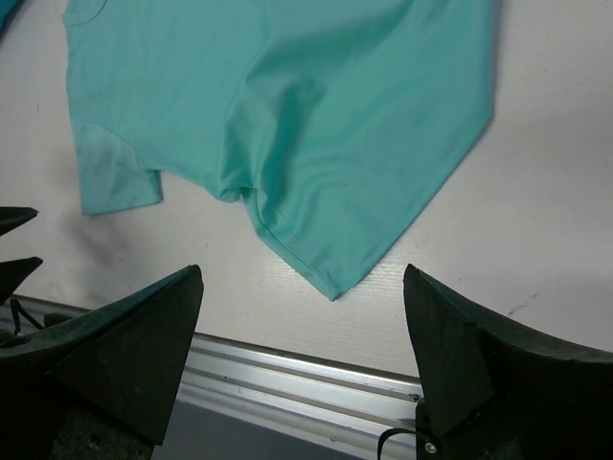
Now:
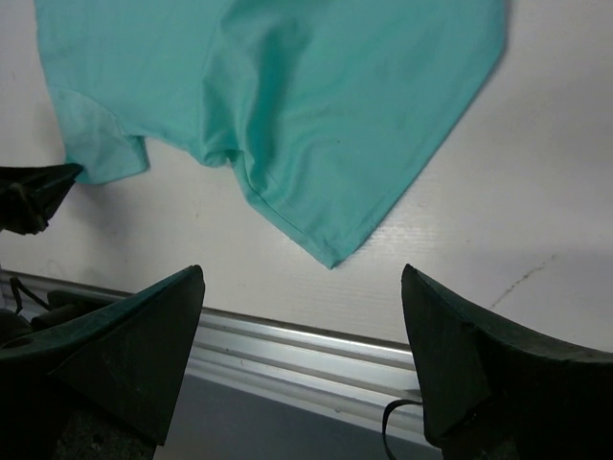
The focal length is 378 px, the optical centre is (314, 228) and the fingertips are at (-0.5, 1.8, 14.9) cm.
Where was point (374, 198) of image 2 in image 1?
[375, 237]
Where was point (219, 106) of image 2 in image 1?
[238, 148]
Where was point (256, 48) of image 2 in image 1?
[276, 100]
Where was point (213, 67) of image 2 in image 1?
[235, 114]
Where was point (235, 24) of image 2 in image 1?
[258, 79]
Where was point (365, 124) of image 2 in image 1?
[370, 170]
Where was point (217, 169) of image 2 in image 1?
[231, 203]
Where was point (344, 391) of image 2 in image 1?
[339, 420]
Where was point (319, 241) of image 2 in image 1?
[323, 274]
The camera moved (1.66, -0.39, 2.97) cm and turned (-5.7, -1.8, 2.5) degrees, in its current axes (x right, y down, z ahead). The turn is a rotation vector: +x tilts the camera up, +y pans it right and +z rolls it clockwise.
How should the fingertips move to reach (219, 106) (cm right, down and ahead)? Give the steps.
Same point in image 1: (238, 148)
Lens distortion: small
Without the rotation = (238, 148) rotated by (5.7, 1.8, -2.5) degrees = (244, 112)
Parallax in x = 244 - 219 = 25 px
Pixels from centre = 244 - 314 = -70 px
Depth = (focal length × move right - pixels from centre × move ahead) / parallax = (378 × 1.66 - (-70) × 2.97) / 25 = (627.48 - (-207.9)) / 25 = 835.38 / 25 = 33.4 cm
Right of the camera = (x - centre x) × depth / focal length = (219 - 314) × 33.4 / 378 = -8.4 cm
Down from the camera = (y - centre y) × depth / focal length = (106 - 228) × 33.4 / 378 = -10.8 cm
Offset = (right, down, depth) - fingertips = (-8.4, -10.8, 33.4) - (-0.5, 1.8, 14.9) = (-7.9, -12.6, 18.5) cm
Would the fingertips close on that exact spot? no
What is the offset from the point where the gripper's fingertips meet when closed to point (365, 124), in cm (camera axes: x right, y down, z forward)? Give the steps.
Same point in image 1: (370, 170)
Lens distortion: small
Without the rotation = (370, 170) rotated by (5.7, 1.8, -2.5) degrees = (380, 128)
Parallax in x = 380 - 365 = 15 px
Pixels from centre = 380 - 314 = 66 px
Depth = (focal length × move right - pixels from centre × move ahead) / parallax = (378 × 1.66 - 66 × 2.97) / 15 = (627.48 - 196.02) / 15 = 431.46 / 15 = 28.8 cm
Right of the camera = (x - centre x) × depth / focal length = (365 - 314) × 28.8 / 378 = 3.9 cm
Down from the camera = (y - centre y) × depth / focal length = (124 - 228) × 28.8 / 378 = -7.9 cm
Offset = (right, down, depth) - fingertips = (3.9, -7.9, 28.8) - (-0.5, 1.8, 14.9) = (4.4, -9.7, 13.9) cm
Would the fingertips close on that exact spot? no
